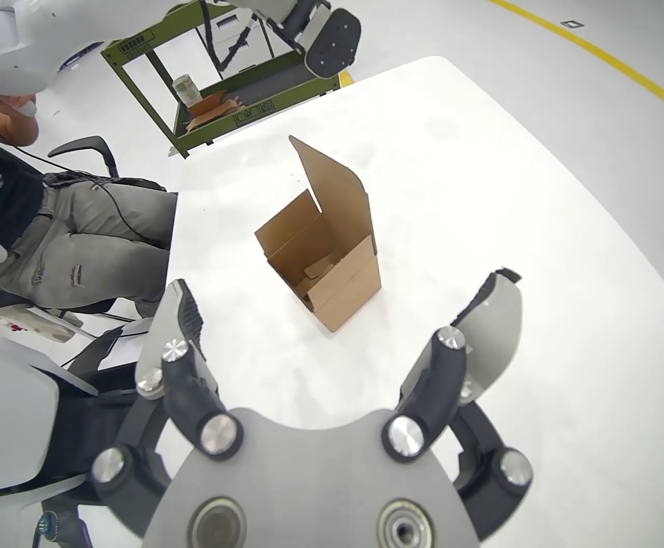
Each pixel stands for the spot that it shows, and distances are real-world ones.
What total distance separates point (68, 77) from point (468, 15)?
461.7 centimetres

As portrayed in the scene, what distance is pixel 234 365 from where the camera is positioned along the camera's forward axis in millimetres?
303

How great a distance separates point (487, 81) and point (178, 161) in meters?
1.81

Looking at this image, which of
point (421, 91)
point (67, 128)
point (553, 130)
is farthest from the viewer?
point (67, 128)

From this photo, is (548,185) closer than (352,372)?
No

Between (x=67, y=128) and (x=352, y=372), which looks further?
(x=67, y=128)

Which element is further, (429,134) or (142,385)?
(429,134)

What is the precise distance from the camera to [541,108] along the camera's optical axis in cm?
104.1

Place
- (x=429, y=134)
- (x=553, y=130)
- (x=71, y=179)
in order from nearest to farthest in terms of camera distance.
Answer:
(x=429, y=134), (x=71, y=179), (x=553, y=130)

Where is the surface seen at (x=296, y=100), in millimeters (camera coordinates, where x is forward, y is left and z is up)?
(805, 92, 525)

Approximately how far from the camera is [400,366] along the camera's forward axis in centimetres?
25.3

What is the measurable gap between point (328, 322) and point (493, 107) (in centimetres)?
43.1

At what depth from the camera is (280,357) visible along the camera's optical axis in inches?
11.50

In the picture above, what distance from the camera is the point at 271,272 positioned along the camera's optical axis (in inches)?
13.81

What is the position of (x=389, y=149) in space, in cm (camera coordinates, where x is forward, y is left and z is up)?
(39.6, -10.4, 17.8)

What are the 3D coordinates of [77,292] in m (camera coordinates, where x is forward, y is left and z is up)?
(0.552, 0.583, -0.077)

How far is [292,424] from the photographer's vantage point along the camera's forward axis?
0.26 m

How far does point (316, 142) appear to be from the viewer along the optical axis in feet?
1.47

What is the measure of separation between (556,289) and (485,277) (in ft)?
0.23

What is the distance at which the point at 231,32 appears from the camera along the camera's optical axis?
1123mm

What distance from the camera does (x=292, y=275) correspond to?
1.011 feet

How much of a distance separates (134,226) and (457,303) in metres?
0.74

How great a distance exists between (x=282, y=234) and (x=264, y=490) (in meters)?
0.24
